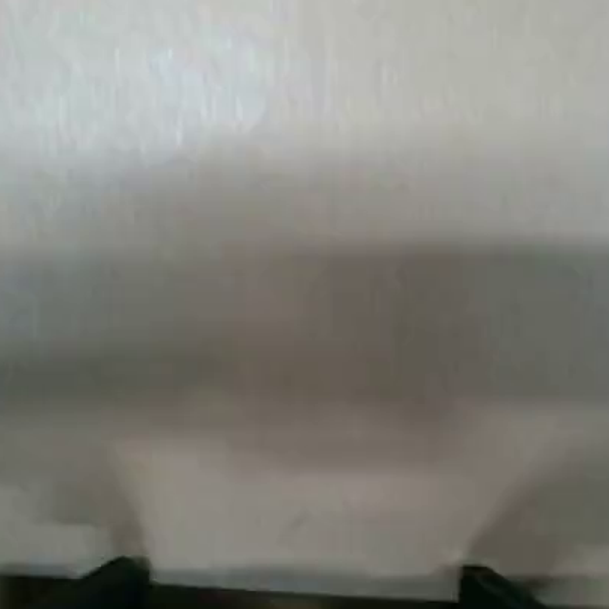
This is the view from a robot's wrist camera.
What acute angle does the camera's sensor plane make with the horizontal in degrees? 10
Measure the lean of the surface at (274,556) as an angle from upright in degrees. 90
